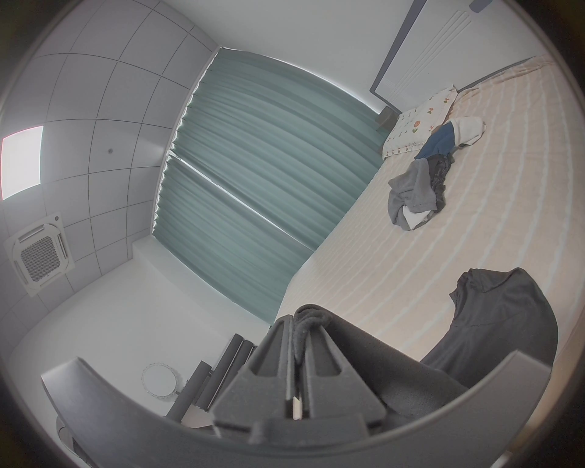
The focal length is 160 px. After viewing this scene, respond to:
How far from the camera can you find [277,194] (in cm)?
176.7

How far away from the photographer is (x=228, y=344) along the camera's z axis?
2.076 metres

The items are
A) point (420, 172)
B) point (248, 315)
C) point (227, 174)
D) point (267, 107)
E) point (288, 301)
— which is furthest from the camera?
point (248, 315)

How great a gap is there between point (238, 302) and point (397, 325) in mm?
2662

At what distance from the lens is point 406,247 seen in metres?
0.435

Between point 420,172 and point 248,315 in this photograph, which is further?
point 248,315

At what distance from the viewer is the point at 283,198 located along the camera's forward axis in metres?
1.772

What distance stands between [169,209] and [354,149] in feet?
9.165

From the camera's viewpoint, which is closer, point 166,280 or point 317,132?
point 317,132

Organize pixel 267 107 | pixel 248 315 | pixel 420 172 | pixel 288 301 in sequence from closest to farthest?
1. pixel 420 172
2. pixel 288 301
3. pixel 267 107
4. pixel 248 315

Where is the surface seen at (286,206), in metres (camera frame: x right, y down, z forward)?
(-0.059, -0.318, 1.796)

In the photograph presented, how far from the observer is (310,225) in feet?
5.967

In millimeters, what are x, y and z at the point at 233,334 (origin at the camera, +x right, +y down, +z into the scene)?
(-930, 1581, 2155)

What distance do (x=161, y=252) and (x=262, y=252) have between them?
2004 mm

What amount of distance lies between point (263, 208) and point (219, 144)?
3.236 ft

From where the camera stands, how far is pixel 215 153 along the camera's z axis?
5.646 feet

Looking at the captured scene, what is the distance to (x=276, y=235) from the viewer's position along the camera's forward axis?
1.937m

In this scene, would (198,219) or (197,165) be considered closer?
(197,165)

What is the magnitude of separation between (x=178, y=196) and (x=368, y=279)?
2612 mm

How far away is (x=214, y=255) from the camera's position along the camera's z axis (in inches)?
88.76

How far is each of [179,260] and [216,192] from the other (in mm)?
1577

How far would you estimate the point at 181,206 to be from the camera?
209.0 centimetres

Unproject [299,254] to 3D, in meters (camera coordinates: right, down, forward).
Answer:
(0.089, 0.248, 1.966)
